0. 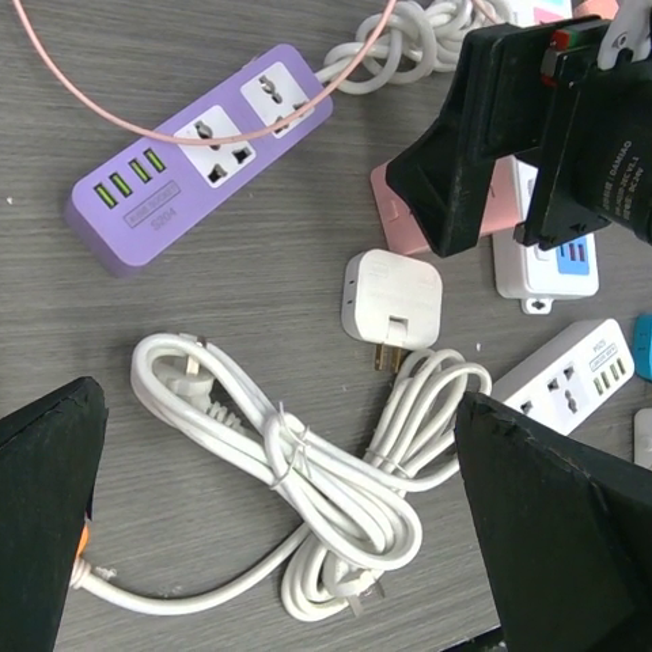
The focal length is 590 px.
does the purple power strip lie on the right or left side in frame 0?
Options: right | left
left
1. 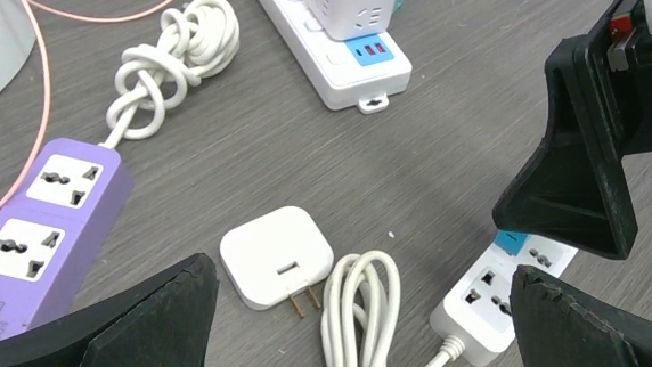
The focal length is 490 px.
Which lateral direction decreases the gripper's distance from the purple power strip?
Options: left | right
left
